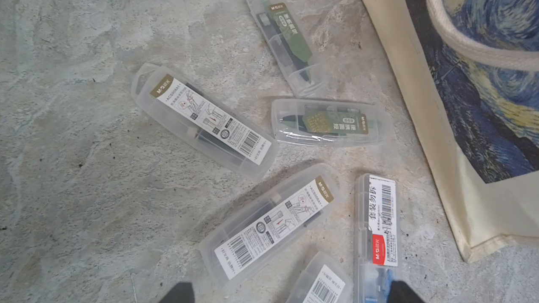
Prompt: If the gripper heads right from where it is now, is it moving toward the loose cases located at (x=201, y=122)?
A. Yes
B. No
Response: B. No

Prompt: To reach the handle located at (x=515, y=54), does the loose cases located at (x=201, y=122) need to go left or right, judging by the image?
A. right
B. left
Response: A. right

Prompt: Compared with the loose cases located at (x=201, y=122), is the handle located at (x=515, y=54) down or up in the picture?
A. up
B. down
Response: A. up

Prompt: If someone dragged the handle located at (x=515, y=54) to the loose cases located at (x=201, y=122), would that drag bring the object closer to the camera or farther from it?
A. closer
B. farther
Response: B. farther

